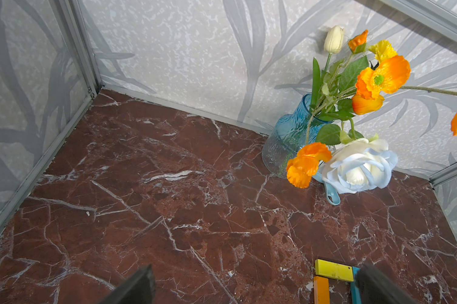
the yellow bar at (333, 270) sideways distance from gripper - right by 17.2 centimetres
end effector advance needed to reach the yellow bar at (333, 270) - 23.8 centimetres
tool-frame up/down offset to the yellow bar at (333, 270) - down by 32.1 centimetres
